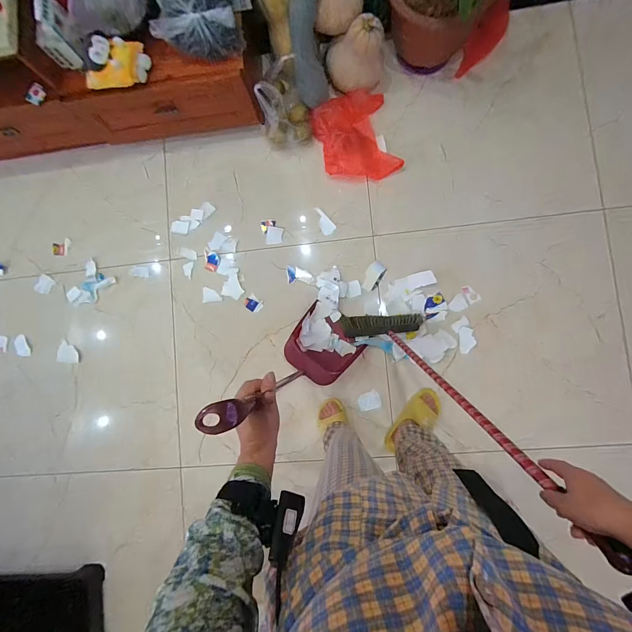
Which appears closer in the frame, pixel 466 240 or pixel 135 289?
pixel 466 240

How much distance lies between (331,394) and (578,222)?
3.391 feet

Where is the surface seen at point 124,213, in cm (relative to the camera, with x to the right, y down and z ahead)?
(-77.8, -41.7, 129.9)

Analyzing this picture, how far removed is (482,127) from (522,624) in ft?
4.63

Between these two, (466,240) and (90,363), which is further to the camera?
(90,363)

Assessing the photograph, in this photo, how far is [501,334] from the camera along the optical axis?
112.9 cm

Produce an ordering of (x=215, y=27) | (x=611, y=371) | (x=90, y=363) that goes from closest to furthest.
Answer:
(x=215, y=27) < (x=611, y=371) < (x=90, y=363)

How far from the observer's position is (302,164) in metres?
1.21

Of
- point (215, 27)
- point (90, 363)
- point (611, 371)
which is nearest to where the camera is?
point (215, 27)

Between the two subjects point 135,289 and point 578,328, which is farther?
point 135,289

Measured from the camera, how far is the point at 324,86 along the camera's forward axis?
119.3cm

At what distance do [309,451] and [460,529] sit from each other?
0.94m

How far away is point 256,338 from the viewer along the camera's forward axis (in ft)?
3.96

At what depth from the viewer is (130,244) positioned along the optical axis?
128.3cm

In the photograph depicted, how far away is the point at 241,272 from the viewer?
1.23 metres

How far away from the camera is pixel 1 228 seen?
1.39 m

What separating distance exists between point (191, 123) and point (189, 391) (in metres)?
1.02

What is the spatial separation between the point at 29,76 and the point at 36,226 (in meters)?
0.56

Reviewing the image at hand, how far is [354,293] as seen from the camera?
3.842 ft

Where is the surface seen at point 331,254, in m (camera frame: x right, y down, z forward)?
(0.058, -0.230, 1.192)

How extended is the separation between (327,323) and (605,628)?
3.263 ft

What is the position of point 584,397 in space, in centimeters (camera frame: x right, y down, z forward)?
(91.6, 27.9, 109.1)

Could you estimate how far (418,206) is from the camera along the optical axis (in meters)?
1.20
